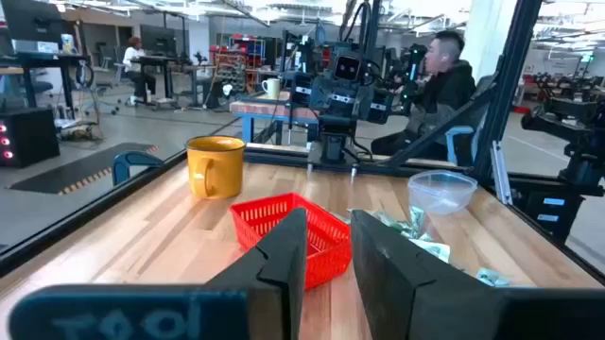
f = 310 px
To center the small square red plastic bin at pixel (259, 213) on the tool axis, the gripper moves 7.7 cm left and 15.2 cm down.
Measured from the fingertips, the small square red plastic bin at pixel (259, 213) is 34.6 cm away.
